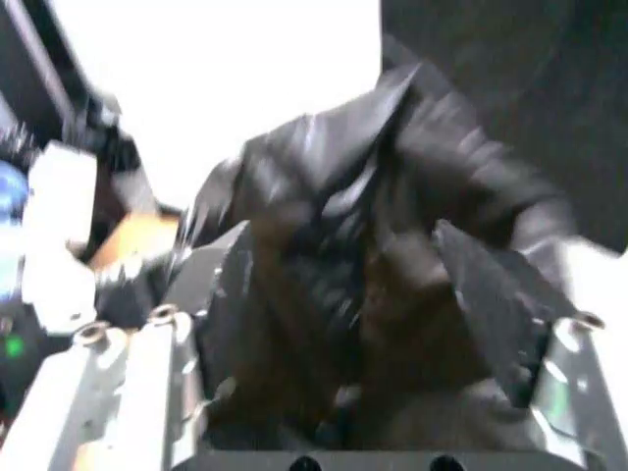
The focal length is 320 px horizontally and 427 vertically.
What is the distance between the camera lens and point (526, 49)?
33.4cm

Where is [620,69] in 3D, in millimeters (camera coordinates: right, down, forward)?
(302, -122, 305)

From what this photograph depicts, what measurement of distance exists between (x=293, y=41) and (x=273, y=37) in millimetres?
36

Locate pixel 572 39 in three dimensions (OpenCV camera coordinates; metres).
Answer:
(0.261, -0.147, 0.312)

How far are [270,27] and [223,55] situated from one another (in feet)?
0.374

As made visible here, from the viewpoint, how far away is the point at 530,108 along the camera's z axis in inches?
14.21

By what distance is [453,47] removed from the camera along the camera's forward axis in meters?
0.370

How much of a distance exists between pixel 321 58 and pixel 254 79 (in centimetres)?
13.7

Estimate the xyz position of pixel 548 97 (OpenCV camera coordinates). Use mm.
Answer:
(264, -116, 347)

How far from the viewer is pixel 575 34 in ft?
1.013

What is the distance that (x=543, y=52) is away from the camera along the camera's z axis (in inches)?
12.93

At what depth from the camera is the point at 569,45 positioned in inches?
12.40

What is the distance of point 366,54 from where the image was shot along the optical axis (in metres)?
0.434

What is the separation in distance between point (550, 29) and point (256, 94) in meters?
0.418

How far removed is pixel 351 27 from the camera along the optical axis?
42.5 centimetres

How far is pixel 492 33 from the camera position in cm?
34.2
